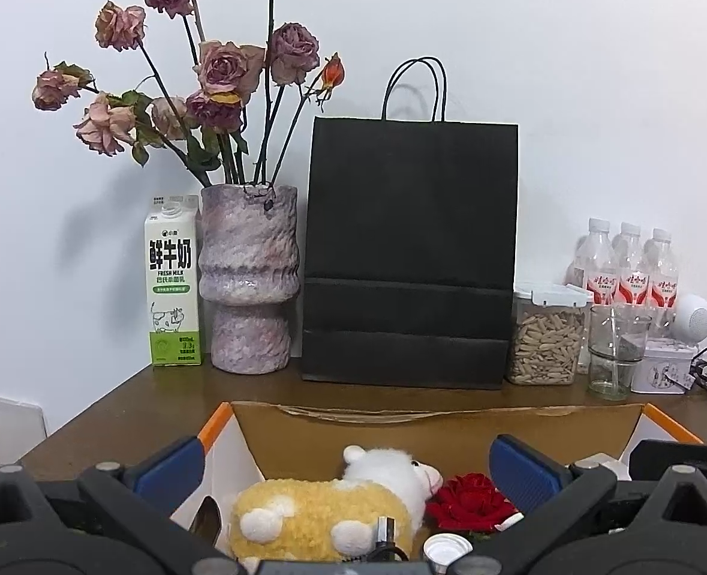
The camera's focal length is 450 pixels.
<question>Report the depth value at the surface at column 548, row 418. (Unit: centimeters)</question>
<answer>29.9</answer>
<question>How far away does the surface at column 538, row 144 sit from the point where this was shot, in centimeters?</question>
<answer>60.3</answer>
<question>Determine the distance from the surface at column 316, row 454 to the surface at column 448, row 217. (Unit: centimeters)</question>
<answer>32.8</answer>
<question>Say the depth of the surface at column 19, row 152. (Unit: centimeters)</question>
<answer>66.1</answer>
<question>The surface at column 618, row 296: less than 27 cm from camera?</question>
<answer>nope</answer>
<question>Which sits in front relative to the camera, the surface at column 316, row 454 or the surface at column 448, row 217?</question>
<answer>surface at column 316, row 454</answer>
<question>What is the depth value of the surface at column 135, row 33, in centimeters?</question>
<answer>43.8</answer>
